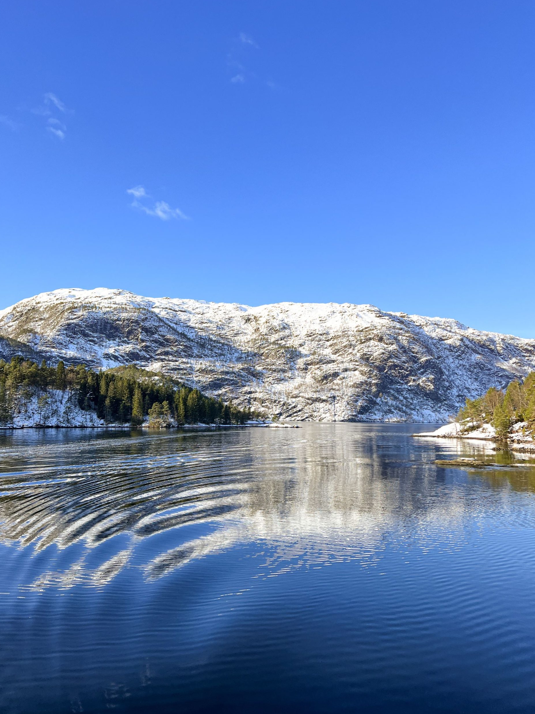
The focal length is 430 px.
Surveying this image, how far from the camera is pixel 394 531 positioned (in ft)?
97.4

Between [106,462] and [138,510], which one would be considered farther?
[106,462]

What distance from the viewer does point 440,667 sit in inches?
530

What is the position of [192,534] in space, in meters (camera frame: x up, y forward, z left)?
(-11.67, 27.96, 4.88)

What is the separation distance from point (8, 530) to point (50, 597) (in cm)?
1252

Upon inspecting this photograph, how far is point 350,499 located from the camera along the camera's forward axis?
41.6m

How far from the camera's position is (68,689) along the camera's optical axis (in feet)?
38.6

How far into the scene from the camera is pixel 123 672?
12599mm

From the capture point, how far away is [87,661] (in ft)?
42.7

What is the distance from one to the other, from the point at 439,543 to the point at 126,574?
1869 cm

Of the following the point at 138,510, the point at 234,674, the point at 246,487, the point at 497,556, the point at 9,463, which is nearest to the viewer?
the point at 234,674

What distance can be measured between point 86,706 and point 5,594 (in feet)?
30.4

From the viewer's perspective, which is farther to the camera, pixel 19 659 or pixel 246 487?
pixel 246 487

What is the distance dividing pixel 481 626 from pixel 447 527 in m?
15.5

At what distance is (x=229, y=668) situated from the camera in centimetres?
1312

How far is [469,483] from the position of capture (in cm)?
5191

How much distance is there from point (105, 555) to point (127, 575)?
12.0 ft

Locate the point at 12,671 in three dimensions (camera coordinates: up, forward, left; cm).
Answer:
(-920, 1246, 740)

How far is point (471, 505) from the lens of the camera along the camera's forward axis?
39035 mm

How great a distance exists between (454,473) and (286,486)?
91.3 feet

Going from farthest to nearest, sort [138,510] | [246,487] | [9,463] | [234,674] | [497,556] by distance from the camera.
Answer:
1. [9,463]
2. [246,487]
3. [138,510]
4. [497,556]
5. [234,674]

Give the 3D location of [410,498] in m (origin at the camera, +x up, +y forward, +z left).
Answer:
(-14.18, 42.41, -14.09)
